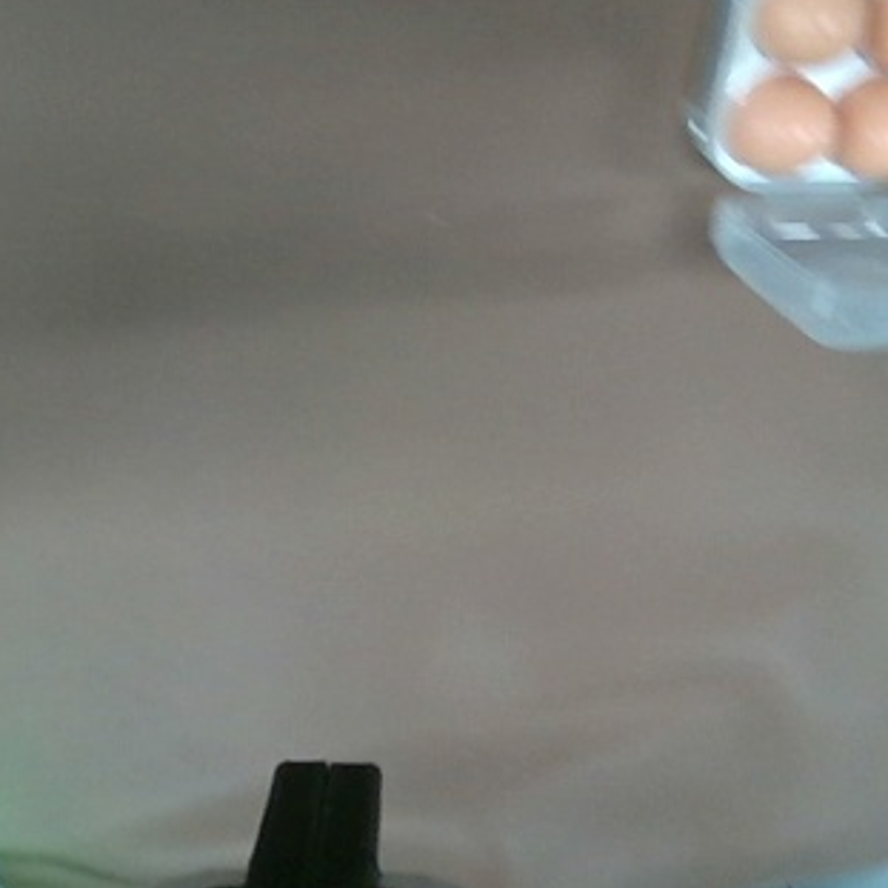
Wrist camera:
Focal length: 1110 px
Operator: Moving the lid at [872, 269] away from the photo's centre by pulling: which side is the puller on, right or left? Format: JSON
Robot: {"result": "right"}
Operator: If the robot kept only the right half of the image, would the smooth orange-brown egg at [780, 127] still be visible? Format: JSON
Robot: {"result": "yes"}
